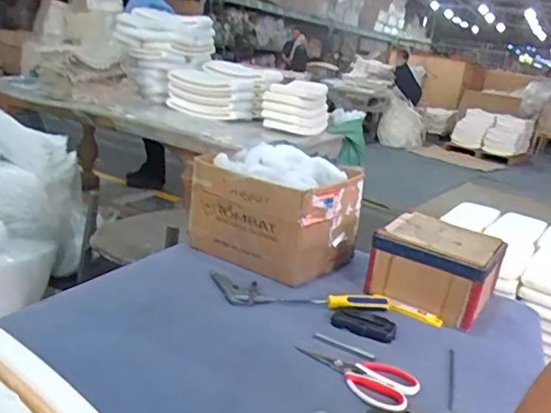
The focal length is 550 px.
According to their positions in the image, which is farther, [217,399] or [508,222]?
[508,222]

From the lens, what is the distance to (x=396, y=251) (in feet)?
3.237

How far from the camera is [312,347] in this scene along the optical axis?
0.848 m

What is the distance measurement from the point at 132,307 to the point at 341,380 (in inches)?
14.36

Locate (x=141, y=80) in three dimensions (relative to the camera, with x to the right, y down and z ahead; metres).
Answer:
(-0.690, -0.651, 2.820)

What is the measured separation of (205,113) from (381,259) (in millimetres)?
1775

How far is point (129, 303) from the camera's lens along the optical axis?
91.6cm

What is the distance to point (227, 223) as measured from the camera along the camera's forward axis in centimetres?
110.0

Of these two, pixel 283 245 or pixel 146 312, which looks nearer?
pixel 146 312

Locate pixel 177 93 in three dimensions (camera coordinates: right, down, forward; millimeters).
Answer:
(-487, -562, 2712)

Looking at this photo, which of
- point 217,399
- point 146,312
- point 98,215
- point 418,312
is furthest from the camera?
point 98,215

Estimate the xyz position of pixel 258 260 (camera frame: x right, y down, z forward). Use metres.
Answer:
(-0.032, 0.103, 1.041)

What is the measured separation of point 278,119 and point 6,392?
2302 millimetres

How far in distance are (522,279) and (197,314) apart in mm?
1574

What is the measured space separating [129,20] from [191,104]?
0.473 meters

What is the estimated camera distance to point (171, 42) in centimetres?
254.3

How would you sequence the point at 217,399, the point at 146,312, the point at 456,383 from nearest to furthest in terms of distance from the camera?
the point at 217,399, the point at 456,383, the point at 146,312

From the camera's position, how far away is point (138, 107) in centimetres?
282.4

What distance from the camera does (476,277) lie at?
0.978 metres

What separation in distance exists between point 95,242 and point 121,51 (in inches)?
47.06

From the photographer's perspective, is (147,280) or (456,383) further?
(147,280)

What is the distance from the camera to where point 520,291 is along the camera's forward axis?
2.033m

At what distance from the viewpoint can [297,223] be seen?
1.020 m
